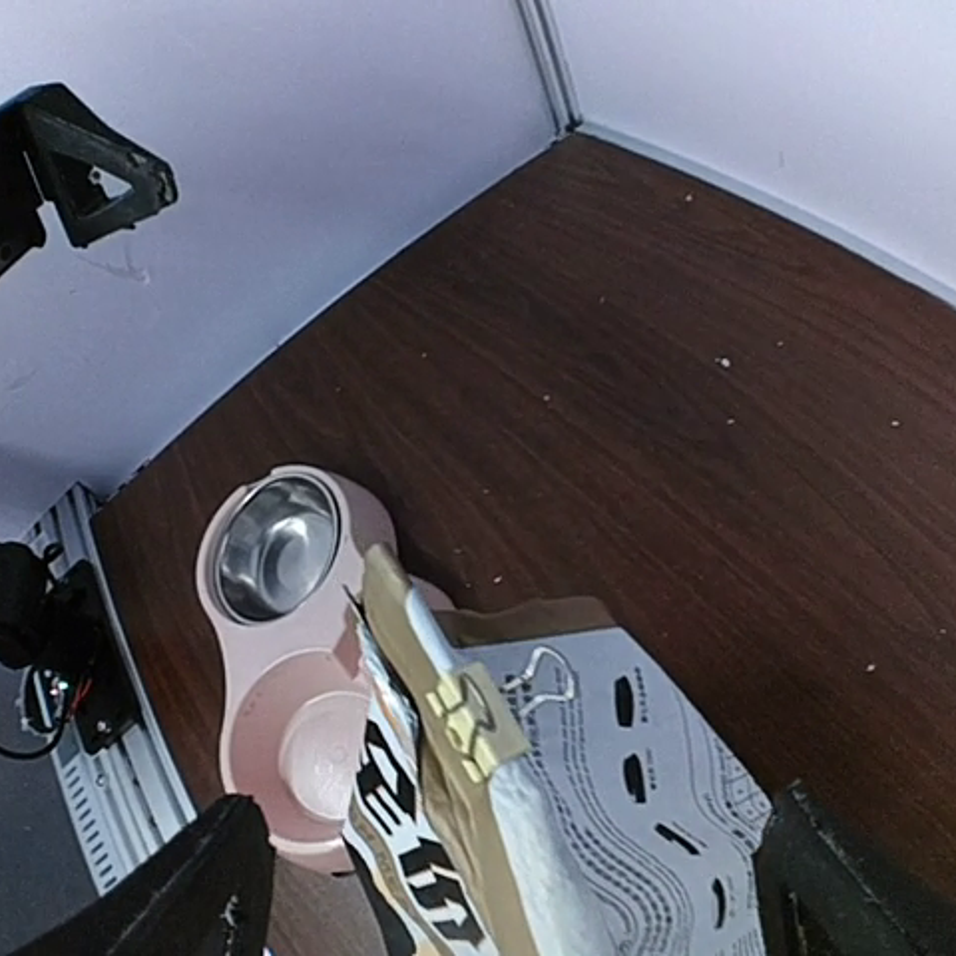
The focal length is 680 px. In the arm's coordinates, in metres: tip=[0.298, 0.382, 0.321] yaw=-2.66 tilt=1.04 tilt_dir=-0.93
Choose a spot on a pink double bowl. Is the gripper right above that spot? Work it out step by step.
Pink double bowl: pixel (285, 542)
Where the gripper would land: (580, 849)
Gap right in the picture ≈ -0.254 m
Gap up in the picture ≈ 0.237 m
Picture right, in the arm's axes = (cos(yaw), sin(yaw)) = (cos(-2.66), sin(-2.66)) = (-0.886, -0.463)
Picture up, in the arm's axes = (-sin(yaw), cos(yaw)) = (0.463, -0.886)
Move = gap right · picture right + gap up · picture up = -0.254 · (-0.886, -0.463) + 0.237 · (0.463, -0.886) = (0.335, -0.092) m
New position = tip + move = (0.298, 0.382) + (0.335, -0.092) = (0.633, 0.290) m
Distance to move = √(0.335² + (-0.092)²) = 0.347 m
Lined up (within 0.02 m)? 0.347 ≥ 0.02, so no
